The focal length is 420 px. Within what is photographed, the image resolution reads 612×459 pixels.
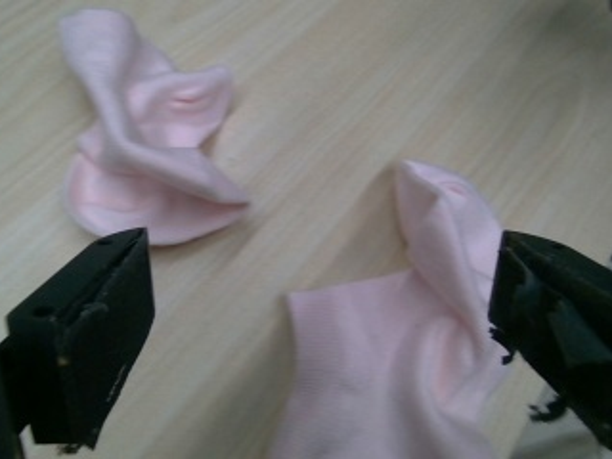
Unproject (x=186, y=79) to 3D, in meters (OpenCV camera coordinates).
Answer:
(-0.051, -0.064, 0.175)

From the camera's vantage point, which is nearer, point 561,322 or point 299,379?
point 561,322

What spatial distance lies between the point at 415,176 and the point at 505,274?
0.278 feet

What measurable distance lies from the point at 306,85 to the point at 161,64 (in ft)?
0.234

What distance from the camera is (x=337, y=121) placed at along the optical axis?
0.206 meters

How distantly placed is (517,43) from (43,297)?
274 millimetres

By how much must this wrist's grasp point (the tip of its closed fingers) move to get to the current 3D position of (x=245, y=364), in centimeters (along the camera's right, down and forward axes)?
(-2.7, 4.4, 4.4)

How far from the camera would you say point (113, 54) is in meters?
0.161

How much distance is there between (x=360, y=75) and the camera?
21.9 centimetres

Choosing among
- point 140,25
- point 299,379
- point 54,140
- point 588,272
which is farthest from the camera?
point 140,25

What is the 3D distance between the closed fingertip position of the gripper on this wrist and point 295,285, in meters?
0.061

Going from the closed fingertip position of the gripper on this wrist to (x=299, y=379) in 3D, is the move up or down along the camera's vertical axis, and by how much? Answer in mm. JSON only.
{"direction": "down", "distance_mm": 50}

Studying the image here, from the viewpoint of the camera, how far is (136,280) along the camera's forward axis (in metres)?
0.084

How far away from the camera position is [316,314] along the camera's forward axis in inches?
6.63

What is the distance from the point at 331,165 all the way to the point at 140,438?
13.6 centimetres

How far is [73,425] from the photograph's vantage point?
0.204 ft

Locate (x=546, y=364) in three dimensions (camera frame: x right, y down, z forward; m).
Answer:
(0.045, 0.025, 0.080)

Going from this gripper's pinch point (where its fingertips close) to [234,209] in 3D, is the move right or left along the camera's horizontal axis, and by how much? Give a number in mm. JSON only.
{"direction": "left", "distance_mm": 33}

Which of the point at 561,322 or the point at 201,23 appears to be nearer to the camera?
the point at 561,322

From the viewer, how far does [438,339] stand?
169mm

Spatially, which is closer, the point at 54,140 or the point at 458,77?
the point at 54,140

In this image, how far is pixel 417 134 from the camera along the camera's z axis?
0.211 metres

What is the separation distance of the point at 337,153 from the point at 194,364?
0.113 metres

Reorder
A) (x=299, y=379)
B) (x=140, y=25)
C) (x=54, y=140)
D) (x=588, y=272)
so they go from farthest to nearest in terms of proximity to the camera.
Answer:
(x=140, y=25) > (x=54, y=140) > (x=299, y=379) > (x=588, y=272)

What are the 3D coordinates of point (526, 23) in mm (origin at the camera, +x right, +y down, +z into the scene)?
(132, -123, 254)

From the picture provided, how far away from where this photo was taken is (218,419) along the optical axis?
149 millimetres

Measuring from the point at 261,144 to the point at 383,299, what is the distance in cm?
8.9
